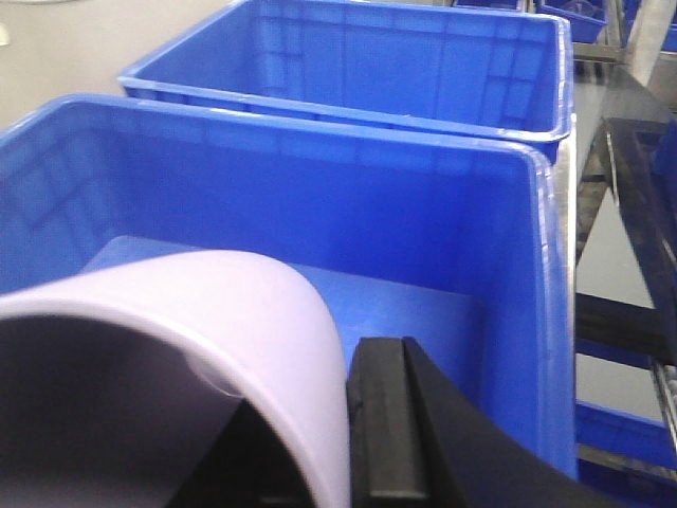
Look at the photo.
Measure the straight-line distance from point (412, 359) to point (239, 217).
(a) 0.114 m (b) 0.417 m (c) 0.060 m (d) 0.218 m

b

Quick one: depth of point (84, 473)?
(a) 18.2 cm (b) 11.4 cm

b

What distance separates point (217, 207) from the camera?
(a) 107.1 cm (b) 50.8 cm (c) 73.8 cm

b

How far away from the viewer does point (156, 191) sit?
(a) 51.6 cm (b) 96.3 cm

a

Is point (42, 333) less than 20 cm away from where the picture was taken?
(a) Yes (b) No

a

